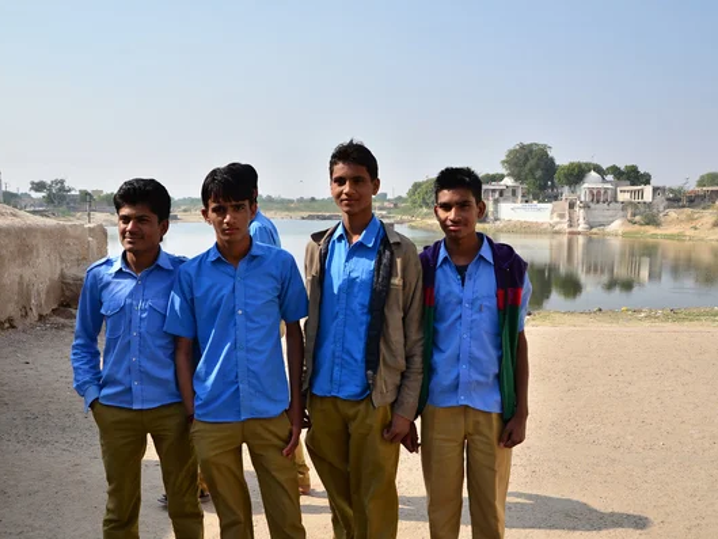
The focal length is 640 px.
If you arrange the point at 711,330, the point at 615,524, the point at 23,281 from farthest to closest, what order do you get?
the point at 711,330
the point at 23,281
the point at 615,524

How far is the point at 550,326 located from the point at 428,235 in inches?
1764

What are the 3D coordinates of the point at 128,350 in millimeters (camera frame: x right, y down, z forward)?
(-924, 326, 2583)

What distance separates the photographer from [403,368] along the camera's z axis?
252cm

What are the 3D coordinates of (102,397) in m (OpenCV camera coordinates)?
(-1.04, 0.52, 2.62)

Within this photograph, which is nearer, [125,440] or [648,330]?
[125,440]

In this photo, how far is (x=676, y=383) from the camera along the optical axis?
20.5ft

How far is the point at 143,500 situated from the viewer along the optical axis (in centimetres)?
367

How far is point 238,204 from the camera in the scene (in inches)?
100

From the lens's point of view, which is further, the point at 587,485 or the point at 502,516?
the point at 587,485

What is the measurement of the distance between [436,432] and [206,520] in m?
1.51

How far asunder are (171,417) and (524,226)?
56825 millimetres

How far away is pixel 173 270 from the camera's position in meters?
2.68

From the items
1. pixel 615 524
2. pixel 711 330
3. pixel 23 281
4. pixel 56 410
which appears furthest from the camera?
pixel 711 330

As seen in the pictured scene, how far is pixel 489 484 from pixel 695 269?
2883 cm

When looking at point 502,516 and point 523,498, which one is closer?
point 502,516

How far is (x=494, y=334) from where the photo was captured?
2.64 m

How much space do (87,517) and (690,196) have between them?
215 feet

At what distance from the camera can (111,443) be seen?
2616 millimetres

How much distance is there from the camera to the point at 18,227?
24.0ft

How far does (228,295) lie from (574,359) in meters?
5.71

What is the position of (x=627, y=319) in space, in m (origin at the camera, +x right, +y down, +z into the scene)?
(5.01, 0.94, 11.88)

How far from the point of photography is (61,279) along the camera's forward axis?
837 centimetres
